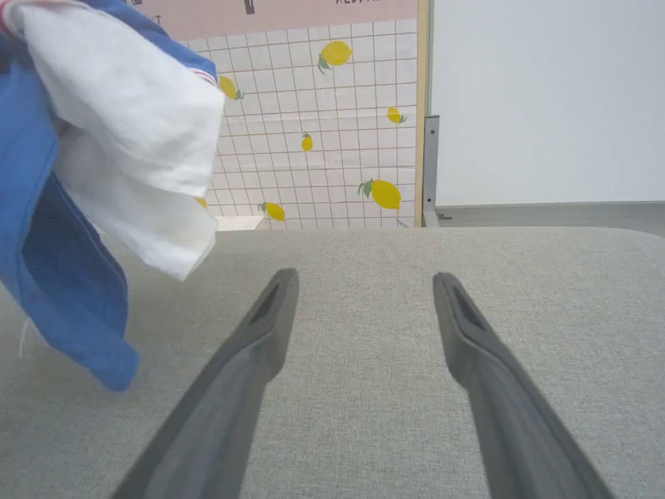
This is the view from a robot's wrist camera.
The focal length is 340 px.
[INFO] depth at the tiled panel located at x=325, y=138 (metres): 0.82
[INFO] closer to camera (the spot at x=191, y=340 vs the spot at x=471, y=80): spot at x=191, y=340
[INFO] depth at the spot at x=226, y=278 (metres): 0.36
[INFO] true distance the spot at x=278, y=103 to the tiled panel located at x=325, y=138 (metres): 0.13
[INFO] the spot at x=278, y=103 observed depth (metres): 0.79
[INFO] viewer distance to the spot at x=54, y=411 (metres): 0.25
